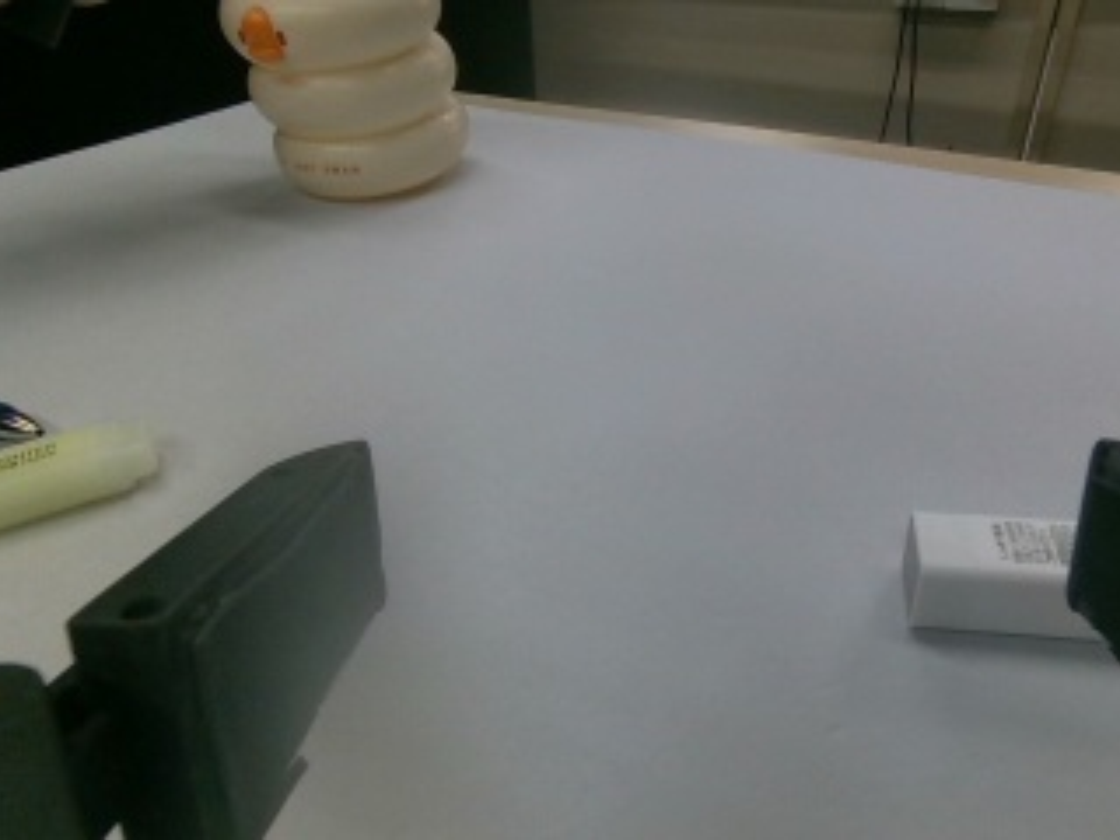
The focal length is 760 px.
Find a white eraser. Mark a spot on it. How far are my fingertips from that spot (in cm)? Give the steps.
Where the fingertips would meet: at (717, 463), depth ≈ 11.2 cm
White eraser: at (988, 579), depth ≈ 15.4 cm
Ahead = object depth − fingertip depth = 15.4 − 11.2 = 4.2 cm
Right of the fingertips ≈ 5.9 cm
Down from the fingertips ≈ 2.6 cm
Straight-line distance = √(ahead² + right² + down²) = √(4.2² + 5.9² + 2.6²) = 7.7 cm
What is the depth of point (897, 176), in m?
0.397
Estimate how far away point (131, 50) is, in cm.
73.8
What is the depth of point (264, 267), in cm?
33.3
